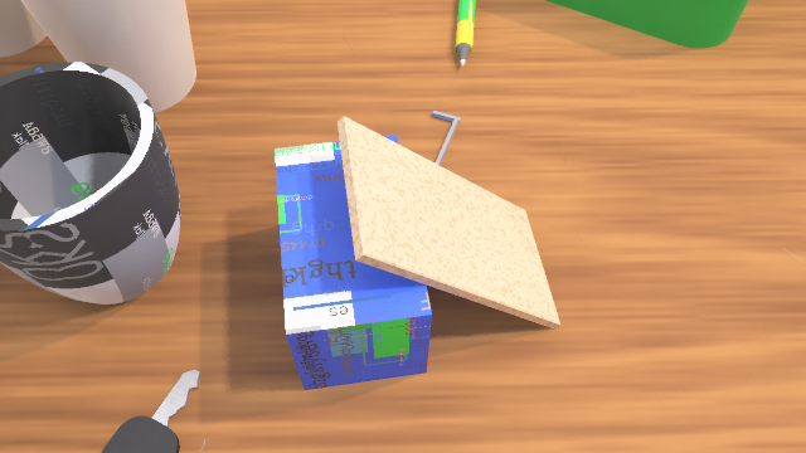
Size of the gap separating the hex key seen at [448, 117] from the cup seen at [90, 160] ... 110 millimetres
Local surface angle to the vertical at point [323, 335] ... 1°
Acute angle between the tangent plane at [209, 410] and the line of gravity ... 90°
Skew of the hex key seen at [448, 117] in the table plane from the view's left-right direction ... 70°
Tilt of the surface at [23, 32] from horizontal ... 85°
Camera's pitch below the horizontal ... 56°
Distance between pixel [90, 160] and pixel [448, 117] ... 161 millimetres
